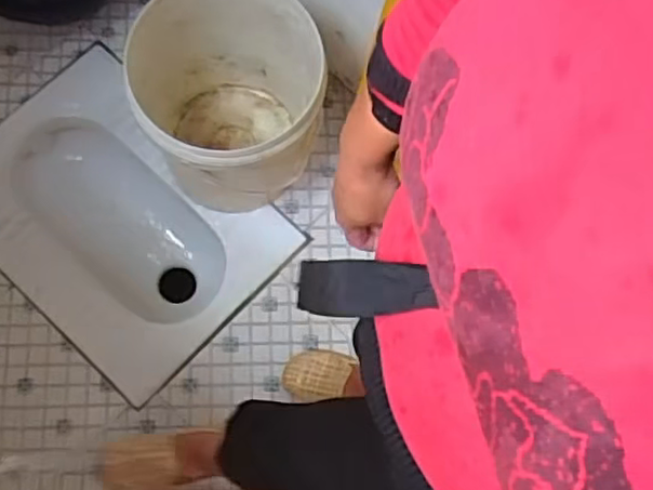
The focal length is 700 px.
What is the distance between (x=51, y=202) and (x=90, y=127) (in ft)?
0.54

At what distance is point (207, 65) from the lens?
119.9cm

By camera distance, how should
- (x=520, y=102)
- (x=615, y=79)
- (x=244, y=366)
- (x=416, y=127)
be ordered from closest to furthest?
(x=615, y=79) < (x=520, y=102) < (x=416, y=127) < (x=244, y=366)

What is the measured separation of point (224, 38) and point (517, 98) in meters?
1.00

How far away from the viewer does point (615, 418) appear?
19.2 cm

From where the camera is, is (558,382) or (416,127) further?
(416,127)

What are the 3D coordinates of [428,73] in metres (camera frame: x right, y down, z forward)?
(0.035, -0.060, 0.248)

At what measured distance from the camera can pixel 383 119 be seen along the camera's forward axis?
0.49 m

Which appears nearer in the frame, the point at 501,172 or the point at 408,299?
the point at 501,172

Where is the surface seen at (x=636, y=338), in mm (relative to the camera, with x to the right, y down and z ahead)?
(78, 24, 183)

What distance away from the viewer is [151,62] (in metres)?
1.13

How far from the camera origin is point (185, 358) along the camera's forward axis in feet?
3.77

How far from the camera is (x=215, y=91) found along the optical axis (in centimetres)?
126.1

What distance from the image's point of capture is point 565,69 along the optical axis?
20.4cm

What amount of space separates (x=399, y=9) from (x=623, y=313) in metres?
0.30

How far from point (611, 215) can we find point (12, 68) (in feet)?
4.15

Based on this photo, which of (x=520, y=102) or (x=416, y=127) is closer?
(x=520, y=102)

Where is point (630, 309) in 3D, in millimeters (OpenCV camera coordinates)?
(77, 17, 184)

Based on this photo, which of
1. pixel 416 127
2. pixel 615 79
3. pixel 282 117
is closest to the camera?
pixel 615 79

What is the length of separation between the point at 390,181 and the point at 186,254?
846mm

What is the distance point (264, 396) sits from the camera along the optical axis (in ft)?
3.79

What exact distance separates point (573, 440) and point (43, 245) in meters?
1.15

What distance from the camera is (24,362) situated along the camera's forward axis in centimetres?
112.2
